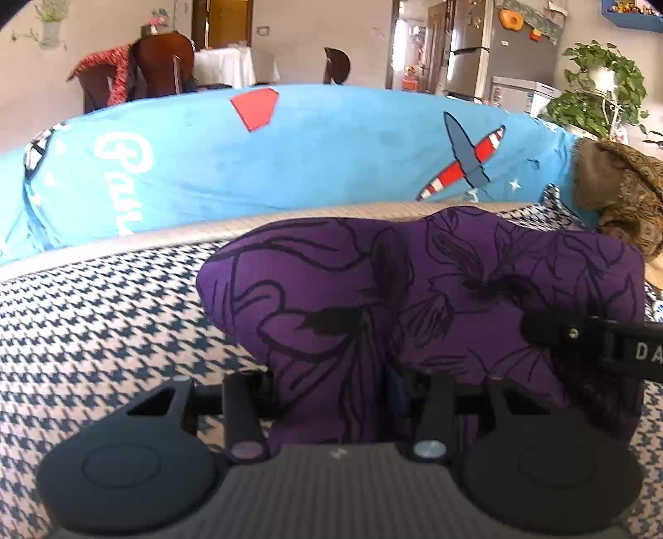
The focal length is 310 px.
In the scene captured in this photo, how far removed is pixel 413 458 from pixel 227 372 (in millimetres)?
180

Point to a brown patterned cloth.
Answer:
(622,199)

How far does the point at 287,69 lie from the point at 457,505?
405.7cm

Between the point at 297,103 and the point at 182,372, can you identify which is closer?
the point at 182,372

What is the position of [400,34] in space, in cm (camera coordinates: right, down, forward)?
(81.0, -325.8, 295.9)

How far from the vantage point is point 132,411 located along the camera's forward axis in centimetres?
6.5

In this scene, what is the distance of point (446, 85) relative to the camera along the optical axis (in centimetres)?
199.1

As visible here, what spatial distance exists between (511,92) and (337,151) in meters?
1.570

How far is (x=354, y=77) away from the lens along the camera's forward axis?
3178mm

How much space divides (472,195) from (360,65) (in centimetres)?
369.1

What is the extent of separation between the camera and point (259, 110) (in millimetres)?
318

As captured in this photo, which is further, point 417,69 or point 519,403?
point 417,69

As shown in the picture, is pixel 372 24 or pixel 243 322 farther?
pixel 372 24

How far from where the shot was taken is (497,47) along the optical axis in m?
1.285

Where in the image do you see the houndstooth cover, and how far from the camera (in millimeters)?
[104, 332], 216 millimeters

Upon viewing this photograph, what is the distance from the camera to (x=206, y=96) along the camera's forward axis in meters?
0.302

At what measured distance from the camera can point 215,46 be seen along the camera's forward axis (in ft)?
9.271

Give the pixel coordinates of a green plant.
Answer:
[597, 95]

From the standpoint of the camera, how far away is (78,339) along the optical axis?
0.205 m

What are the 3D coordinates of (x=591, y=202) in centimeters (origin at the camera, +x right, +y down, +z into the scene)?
(41.2, -13.4, 36.2)
